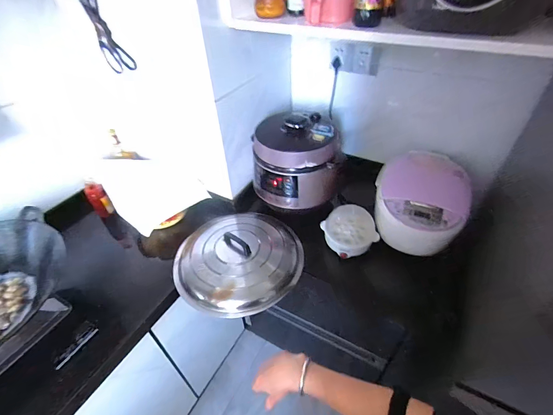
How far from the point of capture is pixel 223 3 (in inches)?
27.99

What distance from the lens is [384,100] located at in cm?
105.3

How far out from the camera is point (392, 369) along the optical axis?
101.0 cm

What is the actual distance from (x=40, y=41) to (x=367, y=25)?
92.8 cm

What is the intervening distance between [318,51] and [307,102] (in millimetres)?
229

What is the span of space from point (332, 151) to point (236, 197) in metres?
0.365

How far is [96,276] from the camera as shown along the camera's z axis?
0.891 m

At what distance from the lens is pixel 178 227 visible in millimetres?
1080

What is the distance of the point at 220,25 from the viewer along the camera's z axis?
2.419ft

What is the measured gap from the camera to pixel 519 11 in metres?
0.570

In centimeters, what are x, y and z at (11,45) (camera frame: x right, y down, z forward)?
(-74.1, -45.3, 81.8)

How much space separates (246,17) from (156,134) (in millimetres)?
566

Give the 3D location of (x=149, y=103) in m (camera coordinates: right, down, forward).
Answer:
(-0.462, -0.375, 1.058)

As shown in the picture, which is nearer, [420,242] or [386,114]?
[420,242]

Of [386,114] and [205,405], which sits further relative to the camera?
[205,405]

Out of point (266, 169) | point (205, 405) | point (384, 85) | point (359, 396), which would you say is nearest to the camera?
point (359, 396)

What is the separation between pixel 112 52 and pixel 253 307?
860mm

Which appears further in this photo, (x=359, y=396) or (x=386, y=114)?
(x=386, y=114)

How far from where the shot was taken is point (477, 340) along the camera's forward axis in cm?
81.8

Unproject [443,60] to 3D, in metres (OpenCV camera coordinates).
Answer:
(0.514, -0.451, 0.898)

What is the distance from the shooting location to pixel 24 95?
881mm

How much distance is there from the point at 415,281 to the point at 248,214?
1.982 feet

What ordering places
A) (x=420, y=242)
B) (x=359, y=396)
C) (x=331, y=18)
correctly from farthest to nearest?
(x=420, y=242)
(x=331, y=18)
(x=359, y=396)
